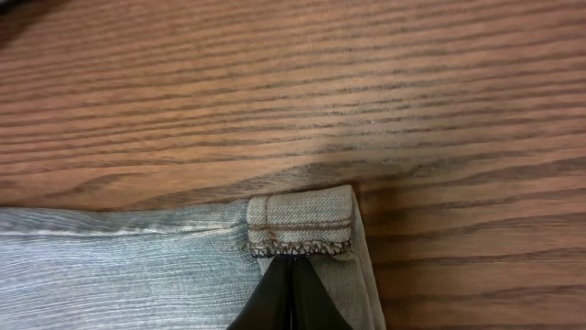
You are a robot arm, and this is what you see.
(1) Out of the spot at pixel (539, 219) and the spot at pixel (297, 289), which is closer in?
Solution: The spot at pixel (297, 289)
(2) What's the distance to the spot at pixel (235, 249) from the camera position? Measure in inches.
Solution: 4.0in
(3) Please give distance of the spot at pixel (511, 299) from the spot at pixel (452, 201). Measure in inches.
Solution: 1.3in
